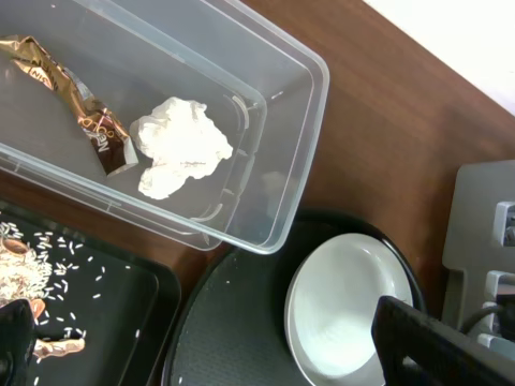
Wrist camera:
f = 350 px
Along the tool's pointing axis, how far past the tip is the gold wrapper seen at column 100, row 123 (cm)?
Around 23cm to go.
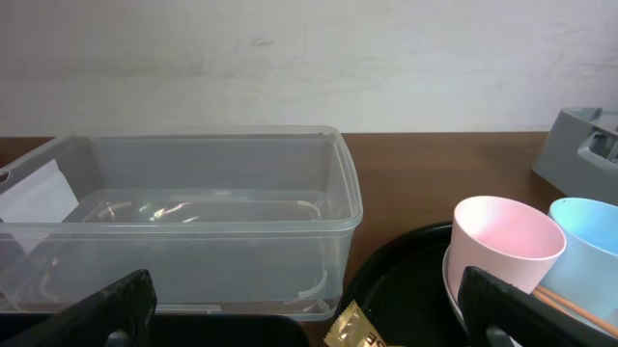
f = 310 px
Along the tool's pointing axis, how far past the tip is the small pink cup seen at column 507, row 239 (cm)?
Around 15cm to go.
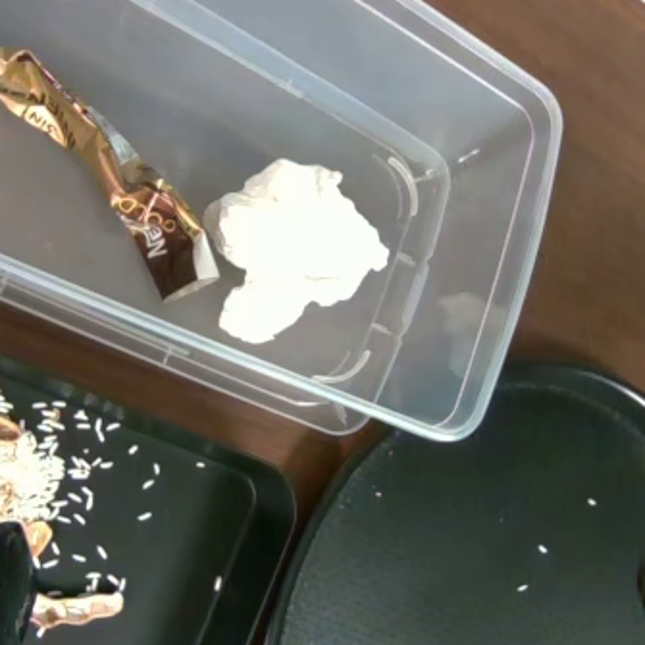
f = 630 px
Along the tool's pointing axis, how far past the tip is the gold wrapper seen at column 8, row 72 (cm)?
Around 23cm to go.
